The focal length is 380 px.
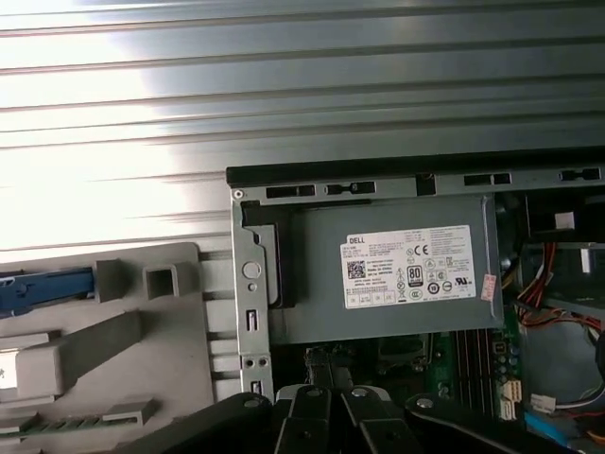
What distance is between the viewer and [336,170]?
0.680 ft

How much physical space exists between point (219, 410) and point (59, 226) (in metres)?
0.350

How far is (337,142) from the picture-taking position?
0.378 m

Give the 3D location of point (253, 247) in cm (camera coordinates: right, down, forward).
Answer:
(-2.6, 0.8, 20.1)

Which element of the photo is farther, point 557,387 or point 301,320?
point 557,387

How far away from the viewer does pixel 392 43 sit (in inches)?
15.06

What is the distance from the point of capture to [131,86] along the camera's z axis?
0.375 meters

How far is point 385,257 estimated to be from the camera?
217mm

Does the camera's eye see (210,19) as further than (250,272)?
Yes

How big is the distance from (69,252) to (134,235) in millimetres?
67

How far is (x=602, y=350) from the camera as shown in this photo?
0.315m

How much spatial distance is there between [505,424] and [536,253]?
31.0 cm

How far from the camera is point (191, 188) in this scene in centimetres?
37.3

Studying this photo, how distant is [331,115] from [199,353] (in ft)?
0.883

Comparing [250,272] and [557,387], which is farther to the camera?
[557,387]

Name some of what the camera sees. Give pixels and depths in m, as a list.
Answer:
- disk (43, 288): 0.262 m
- table (283, 94): 0.378 m
- power supply (397, 274): 0.217 m
- grey holder (124, 330): 0.327 m

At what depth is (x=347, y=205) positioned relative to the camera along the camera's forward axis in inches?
8.54

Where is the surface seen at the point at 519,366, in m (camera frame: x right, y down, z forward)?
(0.210, 0.130, 0.358)
